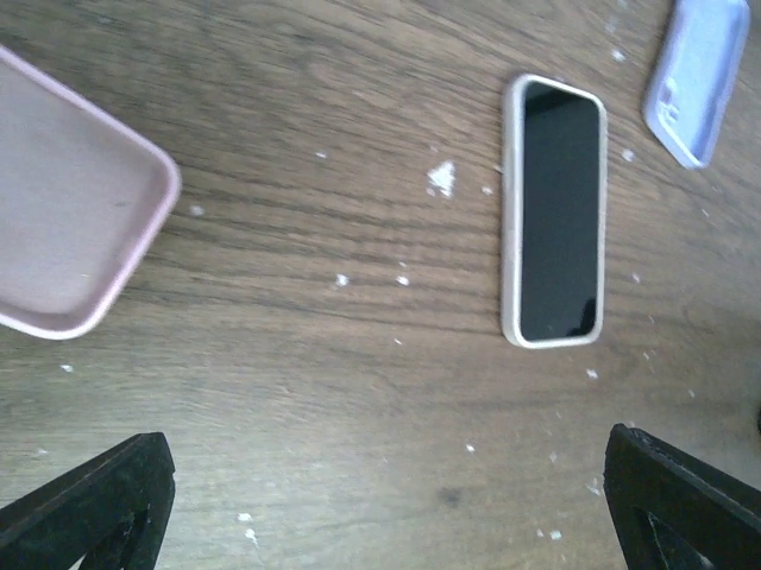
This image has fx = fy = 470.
For someone standing behind the camera and looking the same way, is the pink case at column 88, row 189 to their right or left?
left
Which side edge of the frame is the lavender case at column 702, row 52 farthest from: left or right?
left
